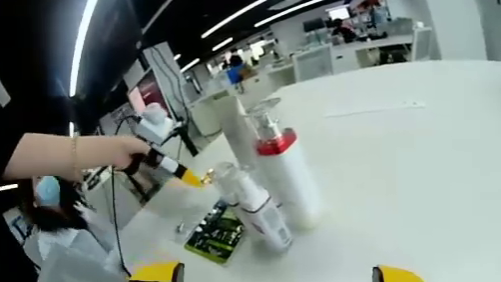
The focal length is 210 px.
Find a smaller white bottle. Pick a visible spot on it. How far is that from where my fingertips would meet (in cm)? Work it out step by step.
Where the fingertips would meet: pixel (286, 254), depth ~ 12.8 cm
Smaller white bottle: pixel (257, 205), depth ~ 21.0 cm
Ahead = object depth - fingertip depth = 21.0 - 12.8 = 8.2 cm
Right of the fingertips ~ -2.2 cm
Down from the fingertips ~ -1.8 cm
Straight-line distance = sqrt(ahead**2 + right**2 + down**2) = sqrt(8.2**2 + (-2.2)**2 + (-1.8)**2) = 8.7 cm
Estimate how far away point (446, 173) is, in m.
0.22
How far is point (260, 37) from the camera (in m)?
4.78
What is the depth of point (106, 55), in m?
0.57
